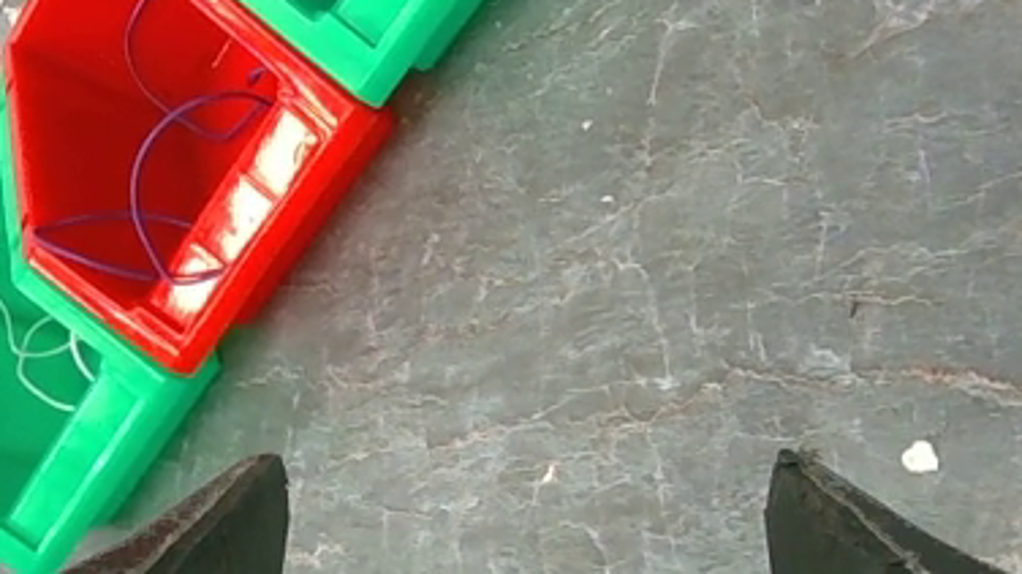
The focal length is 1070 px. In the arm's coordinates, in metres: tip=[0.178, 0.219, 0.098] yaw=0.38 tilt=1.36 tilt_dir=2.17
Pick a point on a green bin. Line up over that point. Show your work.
Green bin: at (20, 463)
Where the gripper would land: (844, 567)
Offset right in the image ≈ -0.344 m
Offset up in the image ≈ 0.087 m
Image right, in the arm's axes = (cos(yaw), sin(yaw)) = (cos(0.38), sin(0.38)) = (0.929, 0.371)
Image up, in the arm's axes = (-sin(yaw), cos(yaw)) = (-0.371, 0.929)
Move = offset right * image right + offset up * image up = -0.344 * (0.929, 0.371) + 0.087 * (-0.371, 0.929) = (-0.352, -0.047) m
Goal = tip + move = (0.178, 0.219) + (-0.352, -0.047) = (-0.174, 0.172) m
Distance to move = sqrt((-0.352)^2 + (-0.047)^2) = 0.355 m
Lined up before moving (within 0.02 m)? 0.355 >= 0.02, so no
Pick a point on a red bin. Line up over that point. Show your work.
Red bin: at (183, 150)
Where the gripper would land: (844, 567)
Offset right in the image ≈ -0.275 m
Offset up in the image ≈ 0.215 m
Image right, in the arm's axes = (cos(yaw), sin(yaw)) = (cos(0.38), sin(0.38)) = (0.929, 0.371)
Image up, in the arm's axes = (-sin(yaw), cos(yaw)) = (-0.371, 0.929)
Move = offset right * image right + offset up * image up = -0.275 * (0.929, 0.371) + 0.215 * (-0.371, 0.929) = (-0.335, 0.098) m
Goal = tip + move = (0.178, 0.219) + (-0.335, 0.098) = (-0.157, 0.317) m
Distance to move = sqrt((-0.335)^2 + 0.098^2) = 0.349 m
Lined up before moving (within 0.02 m)? 0.349 >= 0.02, so no
